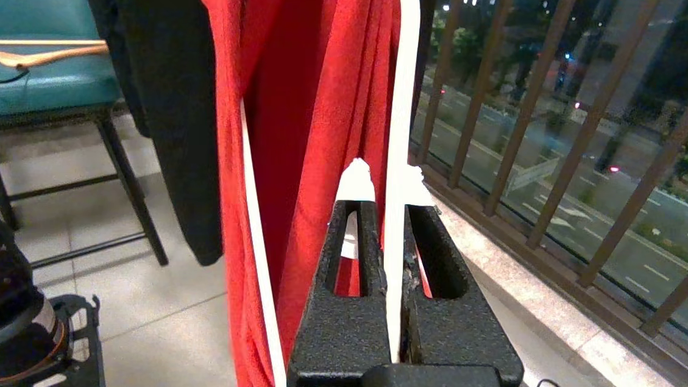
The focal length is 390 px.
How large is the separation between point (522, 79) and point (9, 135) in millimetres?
1466

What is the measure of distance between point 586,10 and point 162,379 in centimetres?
121.9

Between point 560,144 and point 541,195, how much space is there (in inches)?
4.97

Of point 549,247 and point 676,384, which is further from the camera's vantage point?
point 549,247

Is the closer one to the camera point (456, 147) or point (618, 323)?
point (618, 323)

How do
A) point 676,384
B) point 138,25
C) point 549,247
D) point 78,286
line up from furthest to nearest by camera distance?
point 78,286 > point 549,247 > point 676,384 > point 138,25

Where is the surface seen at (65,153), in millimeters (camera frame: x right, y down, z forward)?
(-930, -133, 1313)

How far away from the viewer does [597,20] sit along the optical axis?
0.688 metres

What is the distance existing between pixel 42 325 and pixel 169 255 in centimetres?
84.9

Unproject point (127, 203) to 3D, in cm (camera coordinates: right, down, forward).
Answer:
(-78.5, 3.7, 143.3)

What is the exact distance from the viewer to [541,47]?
30.87 inches

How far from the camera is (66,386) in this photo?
46.1 cm

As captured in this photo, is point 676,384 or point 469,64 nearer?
point 676,384

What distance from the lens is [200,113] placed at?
44.7 centimetres

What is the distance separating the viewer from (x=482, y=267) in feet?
3.029

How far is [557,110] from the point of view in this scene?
798mm

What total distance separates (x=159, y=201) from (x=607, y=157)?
4.587ft

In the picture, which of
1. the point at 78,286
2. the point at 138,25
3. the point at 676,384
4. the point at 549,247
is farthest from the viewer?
the point at 78,286

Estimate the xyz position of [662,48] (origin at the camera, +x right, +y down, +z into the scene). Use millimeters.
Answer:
(514, -234, 623)

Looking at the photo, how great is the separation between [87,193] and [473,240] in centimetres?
136.8

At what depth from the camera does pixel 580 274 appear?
0.827 meters

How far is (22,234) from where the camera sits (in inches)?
50.79

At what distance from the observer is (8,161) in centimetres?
124.6
